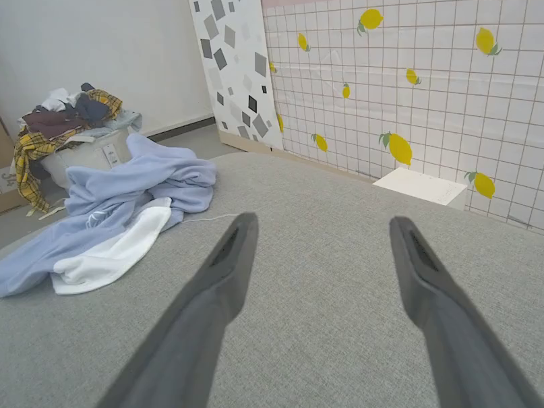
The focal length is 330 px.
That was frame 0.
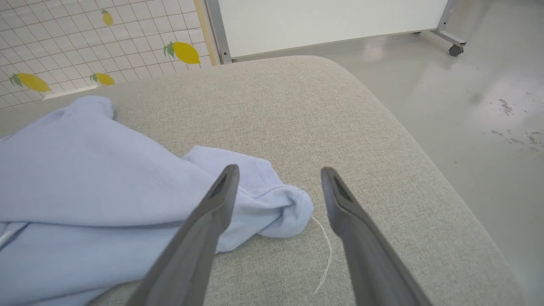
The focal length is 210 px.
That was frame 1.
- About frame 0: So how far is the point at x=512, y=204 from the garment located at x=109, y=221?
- 0.878 m
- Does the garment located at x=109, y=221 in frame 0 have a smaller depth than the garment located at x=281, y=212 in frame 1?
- nope
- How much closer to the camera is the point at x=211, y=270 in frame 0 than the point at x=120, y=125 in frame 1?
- 0.153 m
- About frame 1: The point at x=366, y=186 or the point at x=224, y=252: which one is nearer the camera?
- the point at x=224, y=252
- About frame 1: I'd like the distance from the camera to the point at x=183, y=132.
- 0.255 m
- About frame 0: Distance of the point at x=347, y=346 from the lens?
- 0.249 m
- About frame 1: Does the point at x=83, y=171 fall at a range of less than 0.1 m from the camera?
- nope
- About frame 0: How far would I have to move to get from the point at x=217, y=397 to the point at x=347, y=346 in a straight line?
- 0.098 m
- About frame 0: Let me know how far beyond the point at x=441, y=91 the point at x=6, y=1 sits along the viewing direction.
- 0.672 m
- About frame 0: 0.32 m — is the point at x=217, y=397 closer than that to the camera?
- yep
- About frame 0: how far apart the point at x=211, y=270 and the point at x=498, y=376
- 0.067 m
